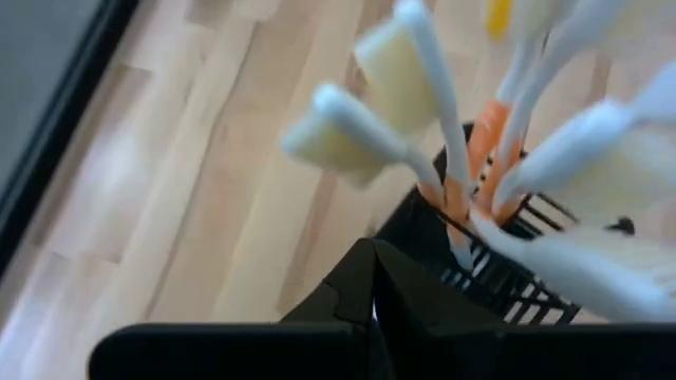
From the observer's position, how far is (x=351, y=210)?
24.4 centimetres

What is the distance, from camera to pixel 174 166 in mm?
277

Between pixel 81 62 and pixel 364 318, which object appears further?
pixel 81 62

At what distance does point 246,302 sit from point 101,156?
0.604 feet

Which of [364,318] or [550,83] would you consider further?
[550,83]

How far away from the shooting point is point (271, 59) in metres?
0.286

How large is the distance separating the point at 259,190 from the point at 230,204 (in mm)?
25

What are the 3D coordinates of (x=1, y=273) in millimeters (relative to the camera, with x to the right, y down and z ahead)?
(-280, 67, 280)

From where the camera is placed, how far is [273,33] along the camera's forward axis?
292 mm

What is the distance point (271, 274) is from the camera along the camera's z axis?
0.797ft

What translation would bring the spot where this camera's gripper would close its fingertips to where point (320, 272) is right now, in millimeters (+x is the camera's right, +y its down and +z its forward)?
(-24, 36, 128)

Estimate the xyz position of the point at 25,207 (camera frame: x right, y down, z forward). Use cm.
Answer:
(-26.4, 1.2, 28.4)

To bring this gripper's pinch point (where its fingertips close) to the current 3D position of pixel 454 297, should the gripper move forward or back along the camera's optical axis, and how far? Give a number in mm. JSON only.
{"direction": "back", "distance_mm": 42}

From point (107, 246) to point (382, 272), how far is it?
27.2cm

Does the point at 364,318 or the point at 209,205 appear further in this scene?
the point at 209,205

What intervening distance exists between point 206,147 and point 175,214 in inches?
2.31

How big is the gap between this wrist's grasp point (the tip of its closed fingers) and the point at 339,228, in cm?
13.4

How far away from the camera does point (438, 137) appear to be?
245 millimetres

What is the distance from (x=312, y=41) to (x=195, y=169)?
14.2 centimetres

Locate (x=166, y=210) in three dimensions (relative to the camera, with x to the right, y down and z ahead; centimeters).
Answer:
(-13.8, 1.4, 26.9)

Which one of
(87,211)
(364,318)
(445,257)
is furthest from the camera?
(87,211)

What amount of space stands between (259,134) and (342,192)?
84 millimetres

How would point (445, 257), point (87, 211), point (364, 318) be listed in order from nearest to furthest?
point (364, 318), point (445, 257), point (87, 211)

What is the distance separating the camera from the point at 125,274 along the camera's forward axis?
26.2cm

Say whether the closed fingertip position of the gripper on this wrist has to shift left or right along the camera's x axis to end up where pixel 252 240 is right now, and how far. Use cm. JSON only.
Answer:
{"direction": "left", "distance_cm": 7.5}

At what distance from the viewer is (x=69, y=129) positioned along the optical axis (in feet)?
0.981

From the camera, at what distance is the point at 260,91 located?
281 mm
